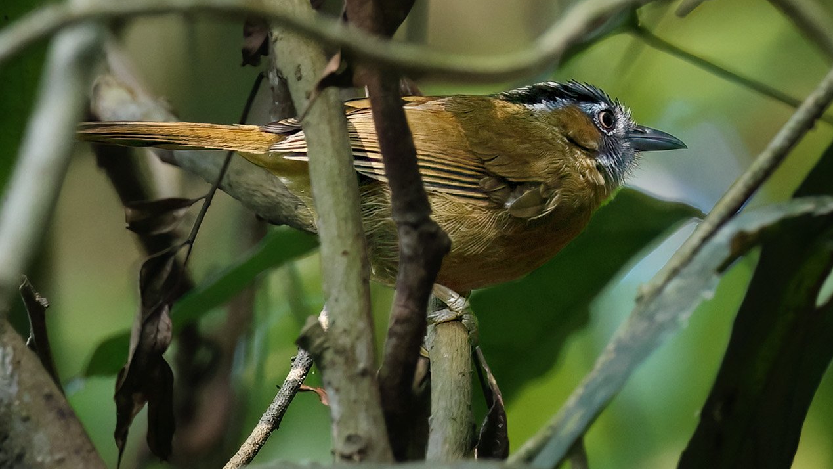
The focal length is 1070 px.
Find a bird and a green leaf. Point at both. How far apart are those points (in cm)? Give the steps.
Bird: pixel (462, 165), depth ≈ 29.5 cm
Green leaf: pixel (211, 291), depth ≈ 26.9 cm
Offset across the image ≈ 7.1 cm
Depth offset = 29.5 - 26.9 = 2.6 cm
Distance = √(offset across the image² + depth offset²) = √(7.1² + 2.6²) = 7.6 cm
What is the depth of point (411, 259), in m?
0.173
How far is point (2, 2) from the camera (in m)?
0.253
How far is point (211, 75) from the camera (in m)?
0.413
